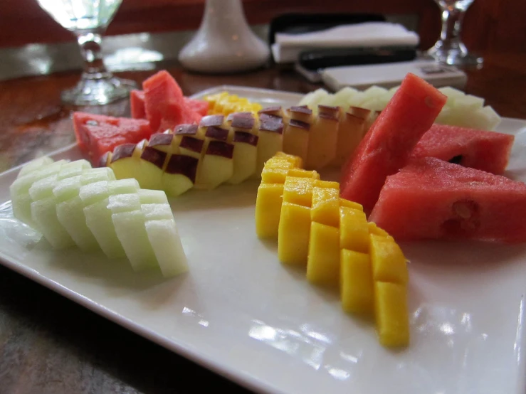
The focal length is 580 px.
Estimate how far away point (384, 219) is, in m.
0.29
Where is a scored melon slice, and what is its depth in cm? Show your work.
Pixel: (50, 205)
Opposite edges: (48, 241), (62, 166)
Size in the image = √((62 - 48)² + (241 - 166)²) = 76 px
True size ≈ 3.7 cm
Distance from the camera = focal length × true size / size in the image = 580 × 3.7 / 76 = 28.2 cm
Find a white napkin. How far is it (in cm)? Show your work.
Pixel: (343, 39)
Opposite edges: (272, 46), (416, 33)
Size in the image = √((416 - 272)² + (46 - 33)²) = 145 px
True size ≈ 15.1 cm
Distance from the camera = focal length × true size / size in the image = 580 × 15.1 / 145 = 60.4 cm
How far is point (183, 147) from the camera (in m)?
0.33
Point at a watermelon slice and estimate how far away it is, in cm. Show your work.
Pixel: (390, 140)
Opposite edges: (349, 198), (430, 84)
Size in the image = √((430 - 349)² + (198 - 84)²) = 140 px
True size ≈ 7.5 cm
Distance from the camera = focal length × true size / size in the image = 580 × 7.5 / 140 = 31.1 cm
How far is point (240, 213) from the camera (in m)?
0.32
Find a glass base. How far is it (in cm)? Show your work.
Pixel: (98, 91)
Opposite edges: (60, 97), (136, 85)
Size in the image = √((136 - 60)² + (97 - 85)²) = 77 px
True size ≈ 7.1 cm
Distance from the camera = focal length × true size / size in the image = 580 × 7.1 / 77 = 53.5 cm
